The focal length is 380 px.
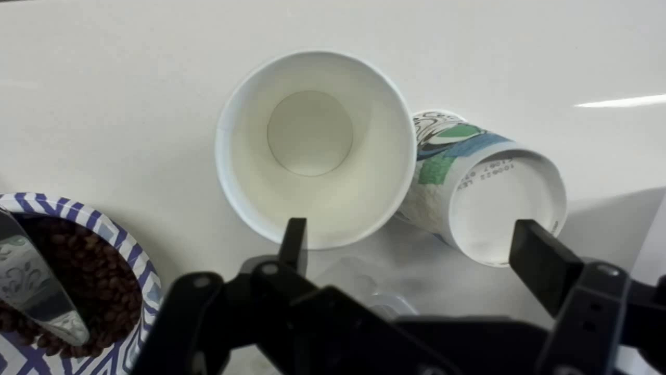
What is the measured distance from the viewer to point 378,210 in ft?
0.609

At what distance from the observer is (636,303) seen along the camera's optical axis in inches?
4.31

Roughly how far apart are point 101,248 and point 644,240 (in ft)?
1.406

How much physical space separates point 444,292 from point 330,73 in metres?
0.212

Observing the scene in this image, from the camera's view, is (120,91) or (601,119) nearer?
(120,91)

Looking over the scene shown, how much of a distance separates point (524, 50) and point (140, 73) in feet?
0.888

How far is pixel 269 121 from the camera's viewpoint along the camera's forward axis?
10.55 inches

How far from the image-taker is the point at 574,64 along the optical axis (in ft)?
0.931

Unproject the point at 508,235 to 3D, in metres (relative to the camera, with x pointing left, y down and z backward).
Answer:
(-0.088, 0.024, -0.194)

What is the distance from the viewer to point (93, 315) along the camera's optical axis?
27.7 centimetres

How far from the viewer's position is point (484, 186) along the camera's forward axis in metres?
0.192

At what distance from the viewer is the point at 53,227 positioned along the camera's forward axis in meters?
0.254

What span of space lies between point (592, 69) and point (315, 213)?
240 mm

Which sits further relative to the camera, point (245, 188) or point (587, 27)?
point (587, 27)

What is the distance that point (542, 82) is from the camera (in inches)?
11.21

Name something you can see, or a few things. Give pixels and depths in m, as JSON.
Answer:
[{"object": "metal spoon", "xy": [39, 291], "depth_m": 0.239}]

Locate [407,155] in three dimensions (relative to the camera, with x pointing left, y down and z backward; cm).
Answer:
(-3.4, -1.6, -17.8)

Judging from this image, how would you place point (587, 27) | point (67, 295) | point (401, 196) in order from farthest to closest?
point (587, 27)
point (67, 295)
point (401, 196)
